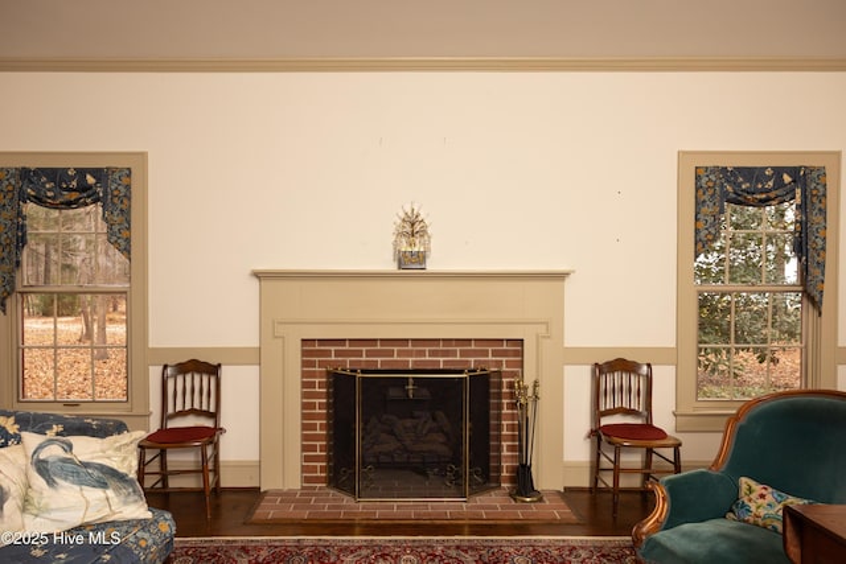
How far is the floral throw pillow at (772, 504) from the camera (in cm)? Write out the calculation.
Edges: (739, 478), (811, 503)
Actual size ≈ 31.8 cm
Apparent size = sqrt((811 - 739)^2 + (503 - 478)^2) = 76 px
Focal length ≈ 590 px
Distance = focal length * actual size / apparent size = 590 * 31.8 / 76 = 246.9 cm
